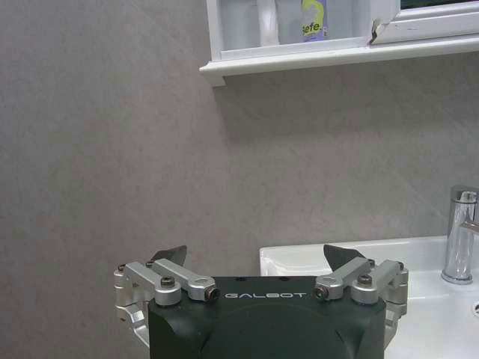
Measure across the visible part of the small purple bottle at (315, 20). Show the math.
True size ≈ 4.3 cm
Opposite edges: (302, 20), (326, 20)
Size in pixels = 326 − 302 = 24 px
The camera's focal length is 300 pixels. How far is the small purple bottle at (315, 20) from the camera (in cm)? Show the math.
Distance = focal length × true size ÷ size in pixels = 300 × 4.3 ÷ 24 = 53.8 cm
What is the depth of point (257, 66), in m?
0.511
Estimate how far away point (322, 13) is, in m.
0.523
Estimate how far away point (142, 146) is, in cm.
66.9
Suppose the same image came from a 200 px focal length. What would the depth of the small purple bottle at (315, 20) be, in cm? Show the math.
Distance = focal length × true size ÷ size in pixels = 200 × 4.3 ÷ 24 = 35.8 cm
